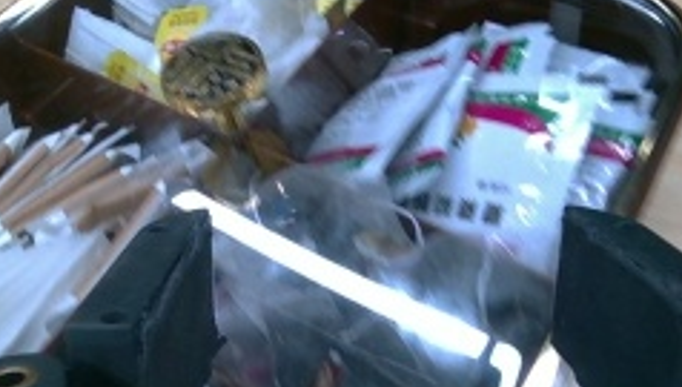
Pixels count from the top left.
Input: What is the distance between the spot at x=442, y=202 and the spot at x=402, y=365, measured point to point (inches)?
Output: 3in.
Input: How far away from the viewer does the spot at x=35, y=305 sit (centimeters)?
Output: 18cm.
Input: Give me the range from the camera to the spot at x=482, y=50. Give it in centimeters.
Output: 24cm.
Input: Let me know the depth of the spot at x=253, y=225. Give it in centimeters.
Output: 19cm.
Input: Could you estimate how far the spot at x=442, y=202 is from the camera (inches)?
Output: 8in.
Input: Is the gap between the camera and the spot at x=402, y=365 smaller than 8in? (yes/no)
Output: Yes.
